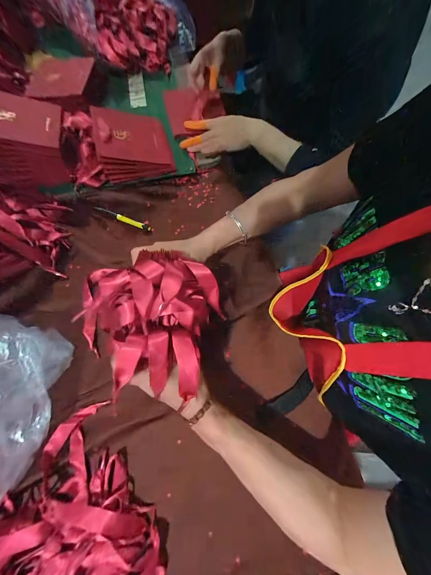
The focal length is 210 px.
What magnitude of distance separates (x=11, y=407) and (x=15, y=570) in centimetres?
18.6

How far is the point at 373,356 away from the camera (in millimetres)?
179

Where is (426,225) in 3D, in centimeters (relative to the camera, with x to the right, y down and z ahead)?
(15.8, -4.6, 16.0)

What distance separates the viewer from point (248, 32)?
0.45 meters

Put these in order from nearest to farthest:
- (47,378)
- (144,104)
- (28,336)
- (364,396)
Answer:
(364,396) < (28,336) < (47,378) < (144,104)

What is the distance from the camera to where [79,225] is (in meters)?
0.43

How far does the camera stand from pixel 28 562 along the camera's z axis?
0.26 m

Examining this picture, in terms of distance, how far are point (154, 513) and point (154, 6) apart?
104.0cm

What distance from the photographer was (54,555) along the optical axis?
10.30 inches

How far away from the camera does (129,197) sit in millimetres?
458

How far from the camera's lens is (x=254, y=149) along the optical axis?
48.7 centimetres

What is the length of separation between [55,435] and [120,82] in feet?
2.49

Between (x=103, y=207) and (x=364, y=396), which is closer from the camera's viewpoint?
(x=364, y=396)

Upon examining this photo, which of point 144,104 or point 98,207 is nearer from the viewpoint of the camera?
point 98,207

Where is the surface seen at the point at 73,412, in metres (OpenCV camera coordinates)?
(-0.222, 0.194, 0.334)

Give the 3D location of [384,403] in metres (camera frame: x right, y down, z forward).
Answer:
(0.134, 0.092, 0.170)

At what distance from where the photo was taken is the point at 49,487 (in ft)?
1.02

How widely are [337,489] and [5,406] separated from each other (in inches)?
15.94

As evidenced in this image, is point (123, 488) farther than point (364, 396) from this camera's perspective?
Yes

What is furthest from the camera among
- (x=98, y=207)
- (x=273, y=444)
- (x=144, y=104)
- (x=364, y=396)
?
(x=144, y=104)

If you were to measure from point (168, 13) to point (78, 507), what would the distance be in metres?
1.05

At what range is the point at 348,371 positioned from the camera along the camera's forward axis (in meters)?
0.20

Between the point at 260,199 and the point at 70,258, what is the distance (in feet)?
1.22
